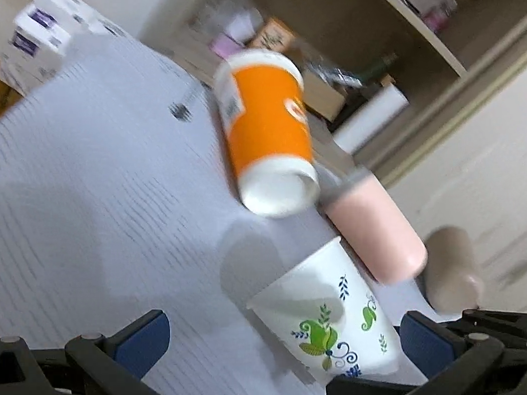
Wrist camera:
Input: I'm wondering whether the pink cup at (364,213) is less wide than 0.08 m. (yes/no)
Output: Yes.
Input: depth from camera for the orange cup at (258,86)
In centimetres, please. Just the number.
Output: 29.9
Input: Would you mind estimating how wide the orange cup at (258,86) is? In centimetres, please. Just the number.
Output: 6.6
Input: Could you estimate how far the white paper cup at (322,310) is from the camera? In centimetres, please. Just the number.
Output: 17.4
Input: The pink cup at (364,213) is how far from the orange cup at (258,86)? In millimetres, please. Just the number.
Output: 150
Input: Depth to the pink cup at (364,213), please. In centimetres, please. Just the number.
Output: 34.6
